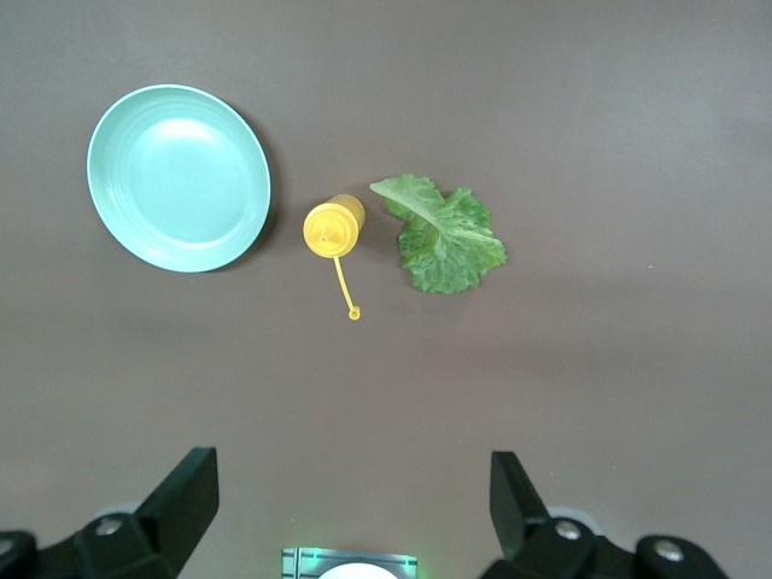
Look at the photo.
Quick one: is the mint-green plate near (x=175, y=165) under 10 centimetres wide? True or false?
false

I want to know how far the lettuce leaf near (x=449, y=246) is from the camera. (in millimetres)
around 530 millimetres

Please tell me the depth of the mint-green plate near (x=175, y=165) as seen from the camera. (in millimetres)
around 520 millimetres

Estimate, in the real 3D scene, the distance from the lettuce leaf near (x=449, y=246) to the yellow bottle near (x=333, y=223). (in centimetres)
around 18.1 centimetres

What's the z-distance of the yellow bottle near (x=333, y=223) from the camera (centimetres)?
around 39.0 centimetres

